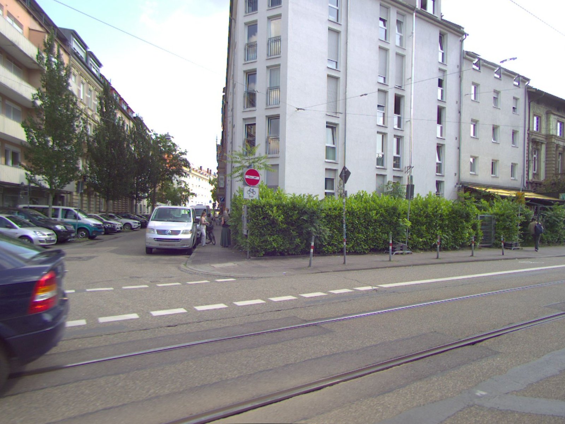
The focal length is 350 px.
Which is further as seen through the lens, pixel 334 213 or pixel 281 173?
pixel 281 173

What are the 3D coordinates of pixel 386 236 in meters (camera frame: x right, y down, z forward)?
(4.42, 1.01, 14.98)

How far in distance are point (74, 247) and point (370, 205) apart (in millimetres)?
12997

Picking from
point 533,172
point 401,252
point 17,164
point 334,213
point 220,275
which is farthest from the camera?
point 533,172

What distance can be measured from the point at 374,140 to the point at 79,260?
22.3 m

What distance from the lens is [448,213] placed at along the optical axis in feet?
58.1

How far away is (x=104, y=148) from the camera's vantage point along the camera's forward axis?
28.7 metres

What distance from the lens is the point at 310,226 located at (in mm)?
12430

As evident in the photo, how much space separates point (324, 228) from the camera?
13.2 m

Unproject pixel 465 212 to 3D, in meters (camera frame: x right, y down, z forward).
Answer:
(9.45, 0.04, 18.38)

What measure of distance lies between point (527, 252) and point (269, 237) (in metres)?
13.5

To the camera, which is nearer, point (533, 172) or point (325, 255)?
point (325, 255)

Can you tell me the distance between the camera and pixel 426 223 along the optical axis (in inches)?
654

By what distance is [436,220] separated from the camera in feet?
56.4

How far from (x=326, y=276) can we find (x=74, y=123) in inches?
732

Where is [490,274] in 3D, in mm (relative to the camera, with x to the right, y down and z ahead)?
(5494, 1577, 9441)

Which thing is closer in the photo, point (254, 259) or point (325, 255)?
point (254, 259)

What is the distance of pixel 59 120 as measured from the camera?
19.4 metres

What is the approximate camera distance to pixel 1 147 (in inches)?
866

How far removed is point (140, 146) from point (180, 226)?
31.7 m

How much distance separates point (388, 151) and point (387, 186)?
7.57 ft

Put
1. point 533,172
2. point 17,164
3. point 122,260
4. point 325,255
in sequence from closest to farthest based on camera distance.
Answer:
1. point 122,260
2. point 325,255
3. point 17,164
4. point 533,172

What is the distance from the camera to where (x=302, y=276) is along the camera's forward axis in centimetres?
855
